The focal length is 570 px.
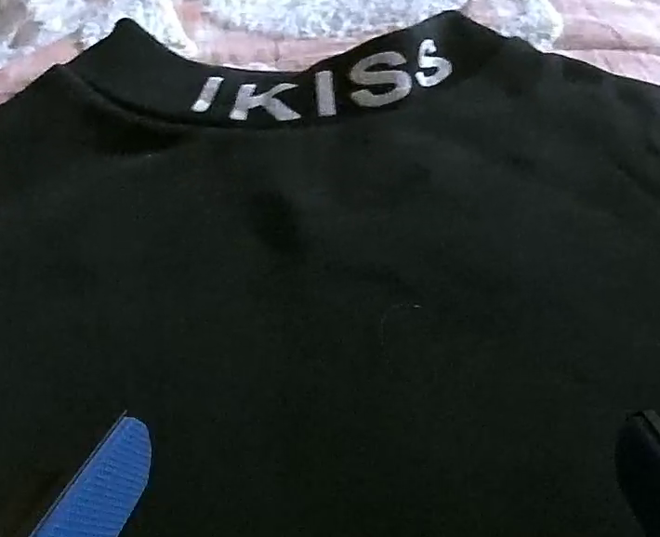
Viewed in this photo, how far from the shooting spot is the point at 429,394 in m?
0.13

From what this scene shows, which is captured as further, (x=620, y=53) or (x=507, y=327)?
(x=620, y=53)

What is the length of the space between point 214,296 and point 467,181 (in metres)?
0.08

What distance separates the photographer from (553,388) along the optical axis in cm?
13.5

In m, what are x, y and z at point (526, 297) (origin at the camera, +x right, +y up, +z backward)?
(0.053, -0.008, -0.149)

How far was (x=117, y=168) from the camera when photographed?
0.17 metres

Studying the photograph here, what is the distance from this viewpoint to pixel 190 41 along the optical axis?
22.5 centimetres

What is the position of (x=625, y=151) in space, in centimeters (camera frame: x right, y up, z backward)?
(10.3, 4.1, -17.9)

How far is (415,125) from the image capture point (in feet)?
0.60

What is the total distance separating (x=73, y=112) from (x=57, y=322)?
0.255 feet

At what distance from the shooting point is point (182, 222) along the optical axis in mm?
162

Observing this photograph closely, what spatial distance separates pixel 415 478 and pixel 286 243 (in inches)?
2.83

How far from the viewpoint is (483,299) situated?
0.488 ft

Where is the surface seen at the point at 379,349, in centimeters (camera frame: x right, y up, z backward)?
(1.2, -2.0, -14.0)

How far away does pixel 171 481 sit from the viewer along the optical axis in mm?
121

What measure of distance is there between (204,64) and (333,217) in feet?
0.27

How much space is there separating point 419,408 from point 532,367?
0.104ft

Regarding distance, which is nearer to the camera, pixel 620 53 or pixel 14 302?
pixel 14 302

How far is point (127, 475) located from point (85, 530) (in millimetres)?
19

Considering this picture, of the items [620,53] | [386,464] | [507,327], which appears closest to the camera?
[386,464]

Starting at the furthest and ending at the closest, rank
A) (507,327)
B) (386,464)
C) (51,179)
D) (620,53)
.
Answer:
(620,53), (51,179), (507,327), (386,464)

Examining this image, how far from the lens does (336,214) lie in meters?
0.16

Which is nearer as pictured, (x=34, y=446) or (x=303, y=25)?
(x=34, y=446)
